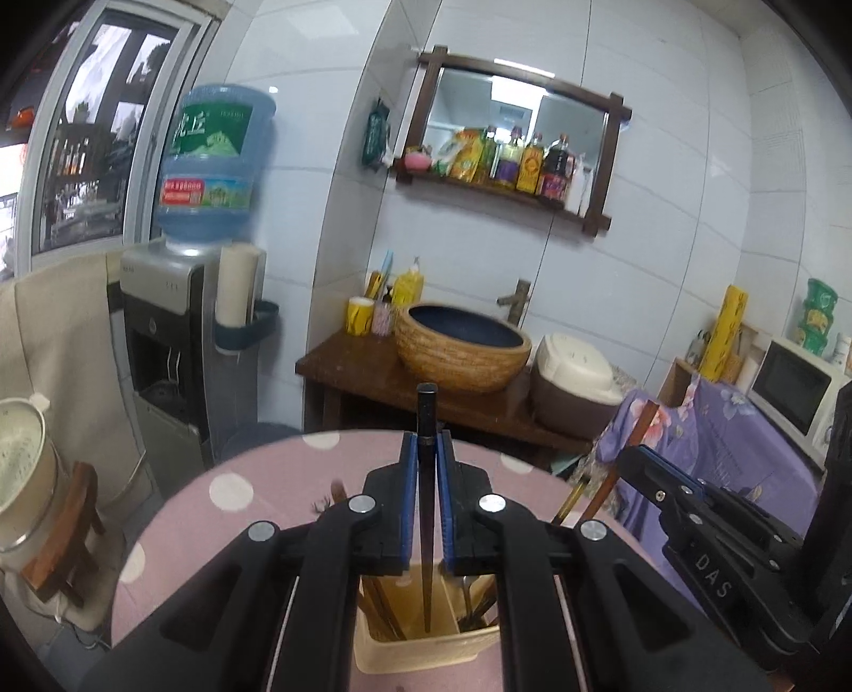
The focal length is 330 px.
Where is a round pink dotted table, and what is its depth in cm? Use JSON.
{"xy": [256, 479], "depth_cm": 42.1}
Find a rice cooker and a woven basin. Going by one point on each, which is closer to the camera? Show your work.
Rice cooker: at (575, 384), depth ~ 67.9 cm
Woven basin: at (462, 346), depth ~ 75.0 cm
Depths: 67.9 < 75.0
Closer to the camera: rice cooker
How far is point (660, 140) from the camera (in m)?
0.79
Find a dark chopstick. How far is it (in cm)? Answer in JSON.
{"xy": [426, 479], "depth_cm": 11.8}
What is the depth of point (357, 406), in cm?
88.9
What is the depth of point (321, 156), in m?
0.67
